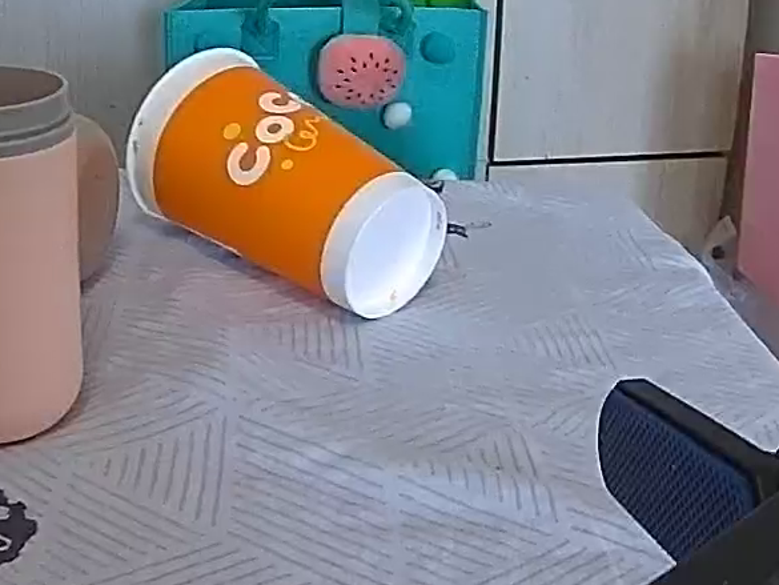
1. If I poke the orange cup on its left side, will it slide toward the centre of the photo?
Yes
2. Which way, left or right, should the robot turn its wrist to bring the orange cup to the middle of the picture?
Left
